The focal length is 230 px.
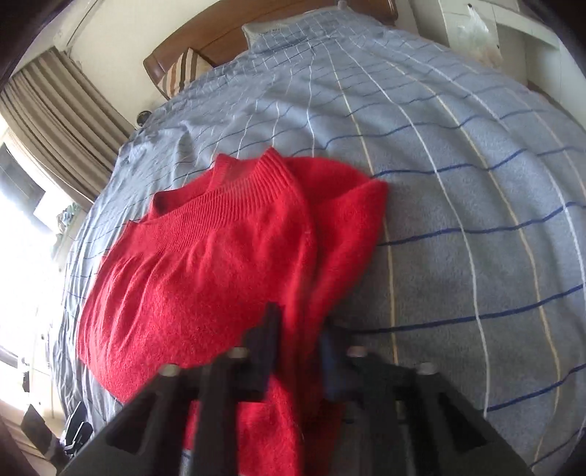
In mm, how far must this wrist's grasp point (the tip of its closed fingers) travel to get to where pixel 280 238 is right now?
46

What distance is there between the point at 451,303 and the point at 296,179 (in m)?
0.127

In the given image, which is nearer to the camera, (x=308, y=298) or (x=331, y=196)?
(x=308, y=298)

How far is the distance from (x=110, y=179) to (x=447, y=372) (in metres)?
1.243

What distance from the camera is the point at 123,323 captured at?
0.540ft

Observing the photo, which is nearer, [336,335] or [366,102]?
[336,335]

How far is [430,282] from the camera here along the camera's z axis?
104 millimetres

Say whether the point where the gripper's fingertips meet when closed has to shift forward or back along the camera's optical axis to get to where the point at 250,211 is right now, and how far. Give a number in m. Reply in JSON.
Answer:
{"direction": "forward", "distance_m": 0.037}

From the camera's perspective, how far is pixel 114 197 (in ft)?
1.689

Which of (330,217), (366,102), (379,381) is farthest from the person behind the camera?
(366,102)

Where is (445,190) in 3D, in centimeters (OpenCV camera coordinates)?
(9.7, -4.0, 11.9)

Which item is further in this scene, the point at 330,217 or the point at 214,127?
the point at 214,127

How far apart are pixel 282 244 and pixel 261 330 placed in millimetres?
57

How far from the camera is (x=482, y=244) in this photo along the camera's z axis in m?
0.097

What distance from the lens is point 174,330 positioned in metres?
0.132

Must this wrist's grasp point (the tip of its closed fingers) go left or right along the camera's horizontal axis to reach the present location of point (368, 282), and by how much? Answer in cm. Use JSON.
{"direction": "right", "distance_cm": 3.9}

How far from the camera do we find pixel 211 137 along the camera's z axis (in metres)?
0.329

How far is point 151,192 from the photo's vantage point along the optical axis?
0.346 meters

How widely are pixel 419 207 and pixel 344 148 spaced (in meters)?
0.082

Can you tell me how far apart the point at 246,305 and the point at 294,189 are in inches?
3.24

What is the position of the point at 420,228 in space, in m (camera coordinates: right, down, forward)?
(0.073, -0.014, 0.118)

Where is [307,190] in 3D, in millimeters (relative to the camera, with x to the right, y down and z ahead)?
(8, -42, 151)

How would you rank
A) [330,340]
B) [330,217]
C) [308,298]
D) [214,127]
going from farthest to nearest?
[214,127] > [330,217] > [308,298] > [330,340]

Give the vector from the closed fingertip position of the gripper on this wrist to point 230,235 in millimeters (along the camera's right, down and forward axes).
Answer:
(-49, -48, 31)

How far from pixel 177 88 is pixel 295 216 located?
5.525 feet

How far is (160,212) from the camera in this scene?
0.246 meters

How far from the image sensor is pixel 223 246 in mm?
155
